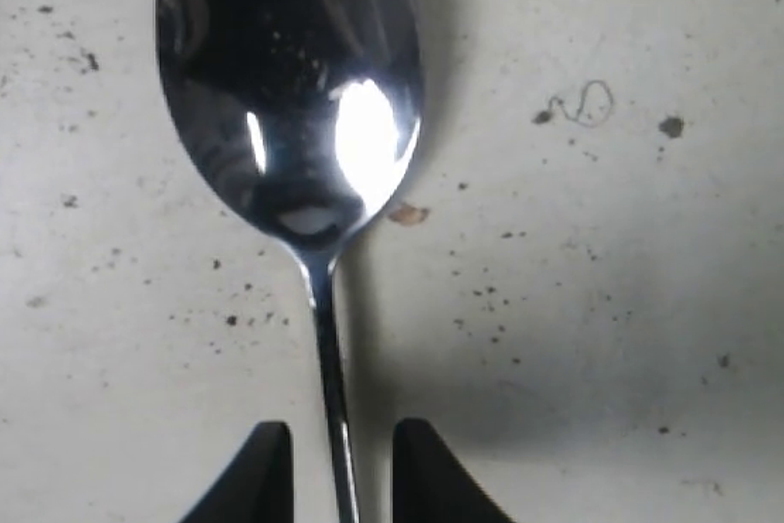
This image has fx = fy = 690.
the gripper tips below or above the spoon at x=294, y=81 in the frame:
below
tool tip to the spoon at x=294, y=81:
7 centimeters
